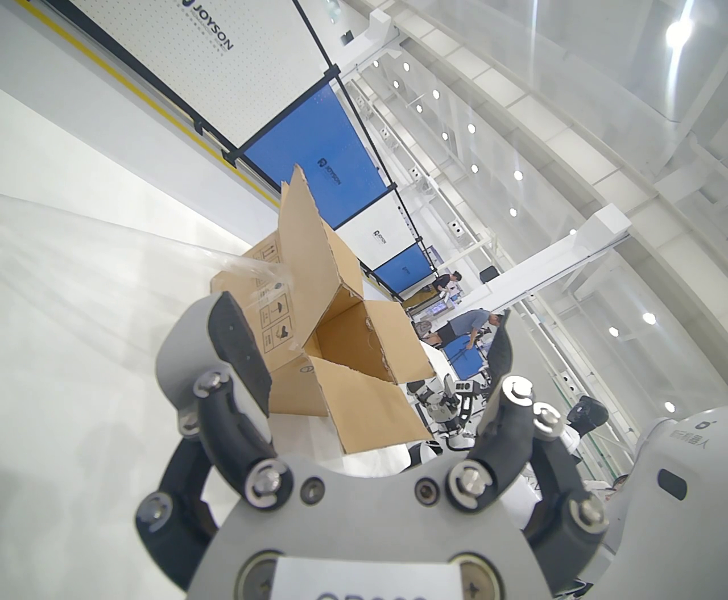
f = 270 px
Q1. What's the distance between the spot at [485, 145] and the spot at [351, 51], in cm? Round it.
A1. ~365 centimeters

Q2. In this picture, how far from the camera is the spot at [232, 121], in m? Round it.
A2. ~2.09 meters

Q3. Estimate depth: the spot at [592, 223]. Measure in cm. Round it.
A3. ~441 centimeters

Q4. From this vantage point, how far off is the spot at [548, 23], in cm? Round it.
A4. ~410 centimeters

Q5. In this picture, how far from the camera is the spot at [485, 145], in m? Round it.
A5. ~6.21 meters

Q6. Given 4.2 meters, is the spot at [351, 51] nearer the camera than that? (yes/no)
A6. no

